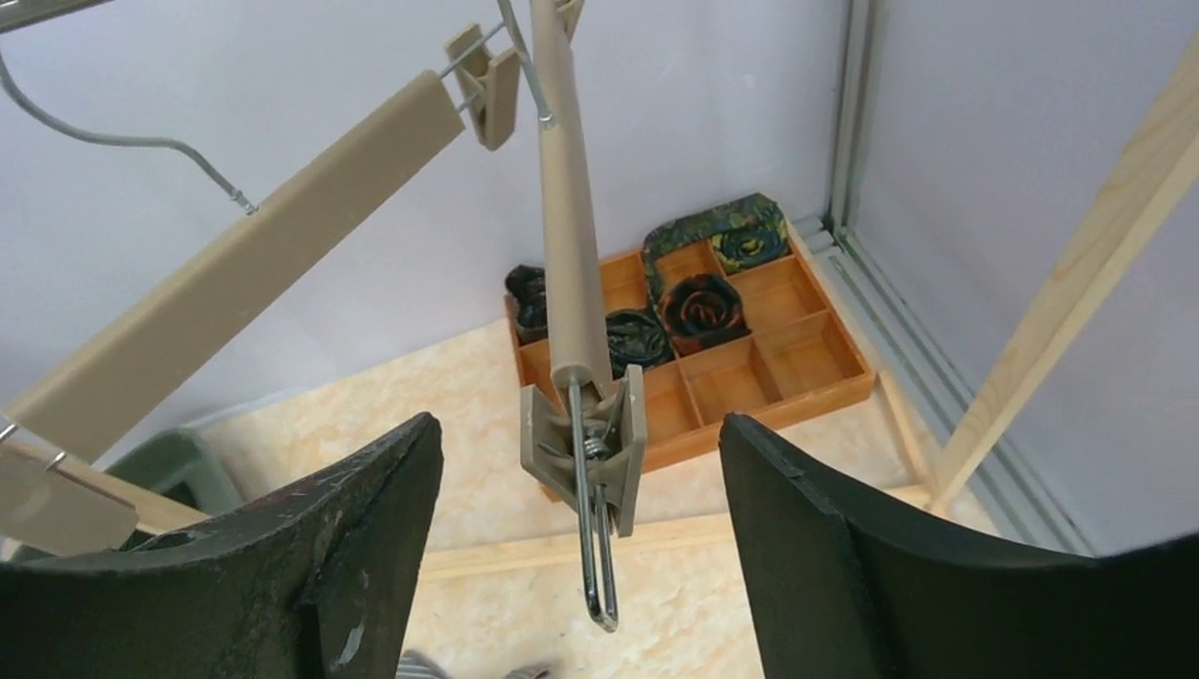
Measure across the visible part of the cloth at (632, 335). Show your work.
Physical span ≈ 6.9 cm
Edges: (624, 309), (644, 367)
Apparent span = √((644 - 624)² + (367 - 309)²) = 61 px
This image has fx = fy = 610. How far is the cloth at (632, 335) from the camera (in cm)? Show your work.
Depth = focal length · physical span / apparent span = 610 · 6.9 / 61 = 69.0 cm
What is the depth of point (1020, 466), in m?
0.57
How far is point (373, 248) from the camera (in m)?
0.68
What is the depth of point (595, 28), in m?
0.56
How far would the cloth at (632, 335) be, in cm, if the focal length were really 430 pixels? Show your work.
Depth = focal length · physical span / apparent span = 430 · 6.9 / 61 = 48.6 cm
